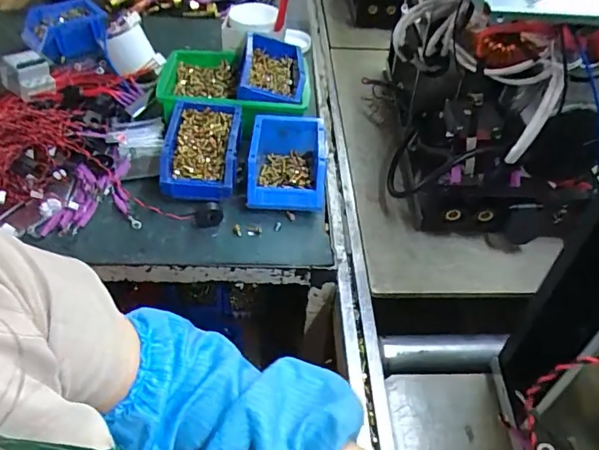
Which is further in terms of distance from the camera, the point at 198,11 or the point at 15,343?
the point at 198,11

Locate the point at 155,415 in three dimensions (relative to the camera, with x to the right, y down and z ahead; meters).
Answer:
(-0.100, 0.133, 0.333)

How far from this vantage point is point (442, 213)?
69.5 centimetres

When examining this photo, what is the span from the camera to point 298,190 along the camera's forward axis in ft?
2.244

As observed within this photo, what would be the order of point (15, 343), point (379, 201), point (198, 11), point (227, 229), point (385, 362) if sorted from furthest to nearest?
point (198, 11) > point (379, 201) > point (227, 229) > point (385, 362) > point (15, 343)

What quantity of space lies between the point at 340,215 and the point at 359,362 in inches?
9.65

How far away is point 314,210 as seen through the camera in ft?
2.230

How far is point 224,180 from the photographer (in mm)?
672

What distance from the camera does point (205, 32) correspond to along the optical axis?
1.055 meters

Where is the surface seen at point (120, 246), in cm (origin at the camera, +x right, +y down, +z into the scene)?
(-23.6, 2.8, 63.1)

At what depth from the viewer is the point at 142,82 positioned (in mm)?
838

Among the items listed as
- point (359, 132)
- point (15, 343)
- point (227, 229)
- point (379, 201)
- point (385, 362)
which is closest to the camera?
point (15, 343)

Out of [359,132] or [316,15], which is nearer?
[359,132]

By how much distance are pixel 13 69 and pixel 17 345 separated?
71.2cm

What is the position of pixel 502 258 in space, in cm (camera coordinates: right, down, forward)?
(29.0, 4.8, 68.3)

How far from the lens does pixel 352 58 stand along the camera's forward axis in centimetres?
112.8

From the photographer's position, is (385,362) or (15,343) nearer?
(15,343)

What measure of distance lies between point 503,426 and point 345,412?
0.221 meters

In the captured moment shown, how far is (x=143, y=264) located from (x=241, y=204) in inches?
6.39

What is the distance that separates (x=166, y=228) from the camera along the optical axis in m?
0.651

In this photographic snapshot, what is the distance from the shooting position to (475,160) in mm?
740

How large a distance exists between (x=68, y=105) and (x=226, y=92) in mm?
265

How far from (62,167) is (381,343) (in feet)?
1.653
